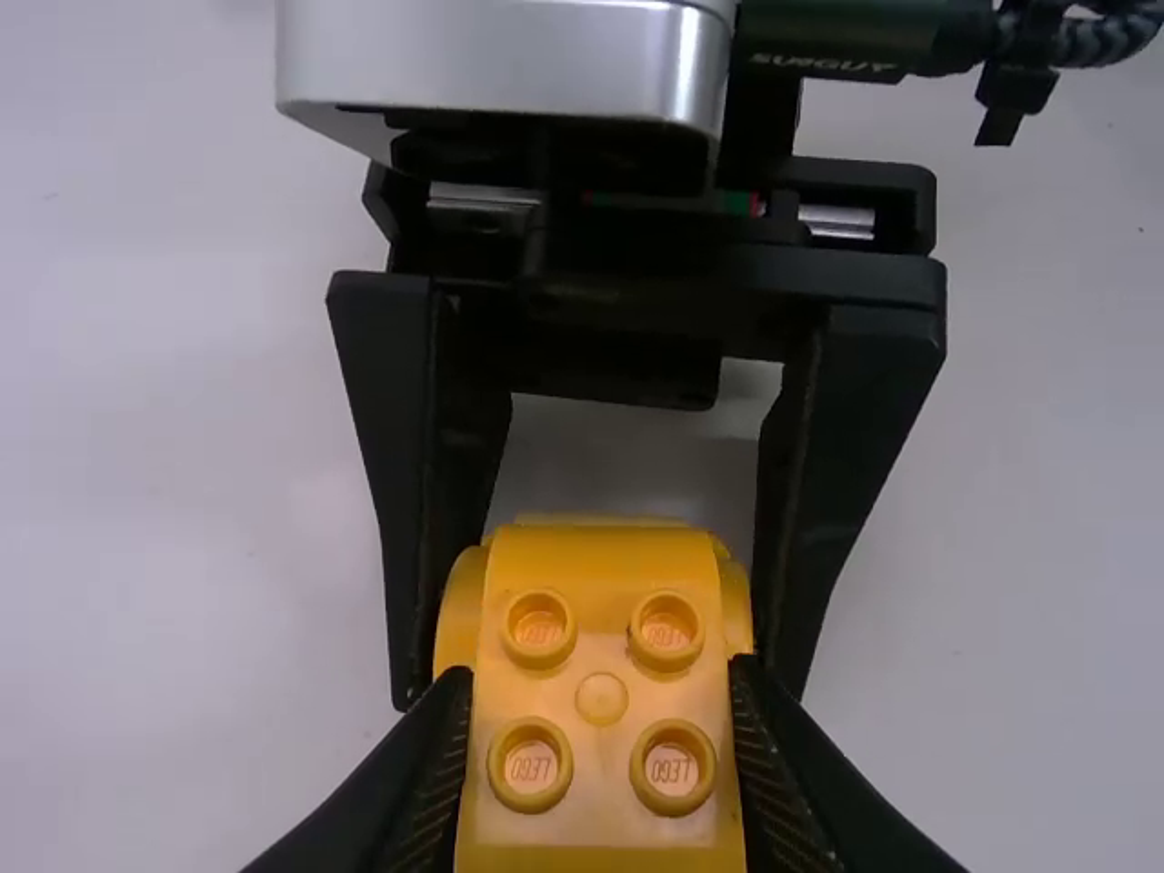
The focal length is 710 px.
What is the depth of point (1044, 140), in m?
0.257
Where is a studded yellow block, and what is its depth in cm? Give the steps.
Pixel: (595, 628)
Endpoints: (473, 696), (728, 696)
Apparent size = 728 - 473 = 255 px
Real size ≈ 3.1 cm
Distance = focal length × real size / apparent size = 710 × 3.1 / 255 = 8.6 cm
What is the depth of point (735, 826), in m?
0.078
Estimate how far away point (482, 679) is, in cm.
8.7
